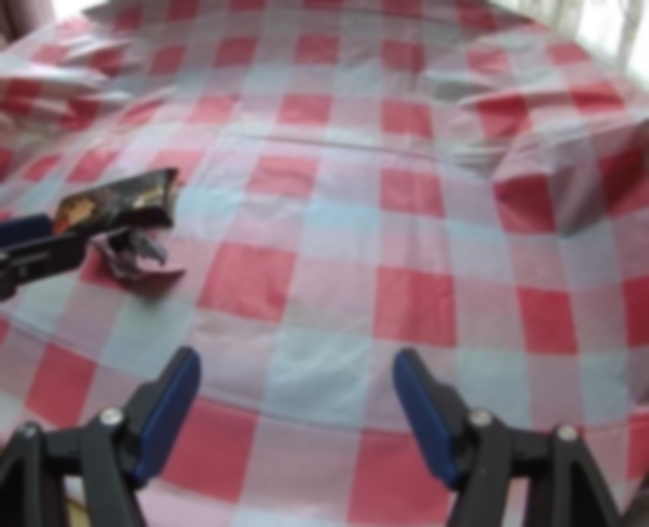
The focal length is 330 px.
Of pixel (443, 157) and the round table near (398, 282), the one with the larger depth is pixel (443, 157).
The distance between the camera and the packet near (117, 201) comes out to 9.1 in.
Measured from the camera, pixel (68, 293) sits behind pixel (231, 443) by 1.7 in.
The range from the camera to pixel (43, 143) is 12.3 in.
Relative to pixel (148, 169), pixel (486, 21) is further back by 2.2 in.
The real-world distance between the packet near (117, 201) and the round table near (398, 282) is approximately 9.2 in.
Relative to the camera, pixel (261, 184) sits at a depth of 10.5 in.
